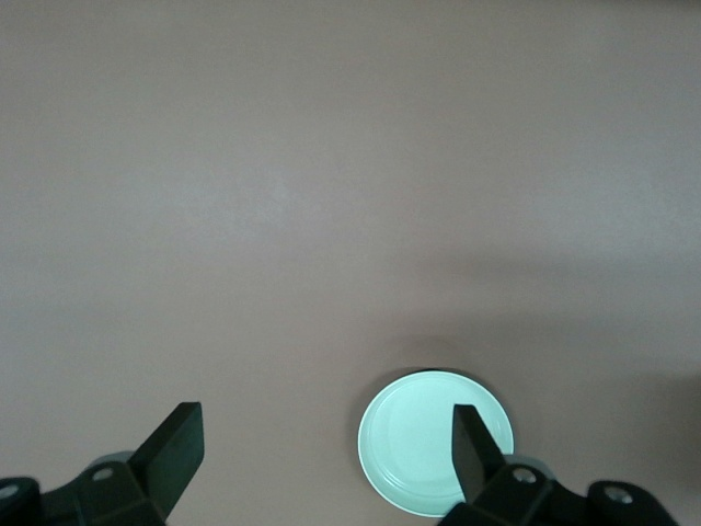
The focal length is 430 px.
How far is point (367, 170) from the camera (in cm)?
52.3
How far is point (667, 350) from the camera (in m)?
0.53
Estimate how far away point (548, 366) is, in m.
0.54
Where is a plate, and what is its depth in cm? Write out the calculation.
Location: (405, 435)
Edge pixels: (376, 490), (482, 387)
Size in pixels = √((482 − 376)² + (490 − 387)²) = 148 px
Physical size ≈ 18.8 cm
Distance from the camera = focal length × physical size / size in pixels = 430 × 18.8 / 148 = 54.6 cm
